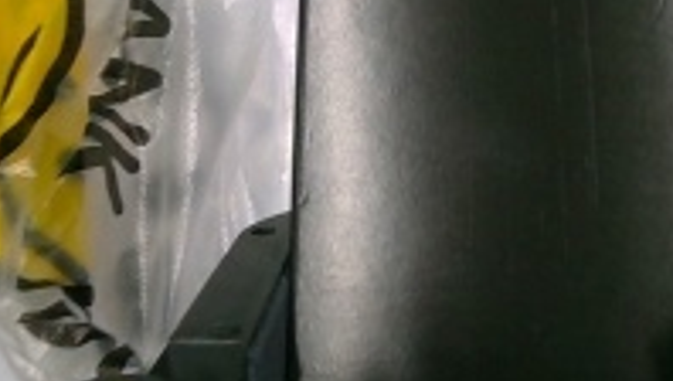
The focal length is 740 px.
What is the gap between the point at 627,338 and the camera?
77 mm

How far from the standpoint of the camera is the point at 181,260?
0.22 meters

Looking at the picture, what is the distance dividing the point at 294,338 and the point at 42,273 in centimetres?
12.9

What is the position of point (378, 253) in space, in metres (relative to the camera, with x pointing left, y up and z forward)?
(-0.005, -0.007, 0.083)

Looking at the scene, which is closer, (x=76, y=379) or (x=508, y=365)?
(x=508, y=365)

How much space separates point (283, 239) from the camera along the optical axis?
0.09 meters

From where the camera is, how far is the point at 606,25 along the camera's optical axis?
0.283 ft

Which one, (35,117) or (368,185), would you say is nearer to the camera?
(368,185)

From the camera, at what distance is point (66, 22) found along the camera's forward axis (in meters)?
0.23

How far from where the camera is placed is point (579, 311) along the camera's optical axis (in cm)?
7.8

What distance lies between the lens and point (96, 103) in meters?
0.22

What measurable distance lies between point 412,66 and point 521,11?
0.049 ft

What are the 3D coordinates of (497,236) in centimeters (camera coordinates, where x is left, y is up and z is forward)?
(-1.8, -0.5, 8.1)

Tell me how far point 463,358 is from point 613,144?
0.03 meters

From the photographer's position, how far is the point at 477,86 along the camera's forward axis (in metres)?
0.09

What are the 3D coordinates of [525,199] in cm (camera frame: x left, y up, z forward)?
(-2.2, -0.1, 8.2)

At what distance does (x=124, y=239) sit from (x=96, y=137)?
1.17 inches

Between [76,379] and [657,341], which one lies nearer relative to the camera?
[657,341]

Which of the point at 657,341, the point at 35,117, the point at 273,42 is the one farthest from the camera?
the point at 273,42

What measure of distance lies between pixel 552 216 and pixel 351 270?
23mm

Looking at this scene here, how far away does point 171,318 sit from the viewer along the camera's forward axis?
0.22m

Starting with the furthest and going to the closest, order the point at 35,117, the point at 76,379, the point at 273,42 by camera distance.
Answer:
the point at 273,42 > the point at 35,117 > the point at 76,379

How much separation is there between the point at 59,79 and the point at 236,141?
0.171 feet
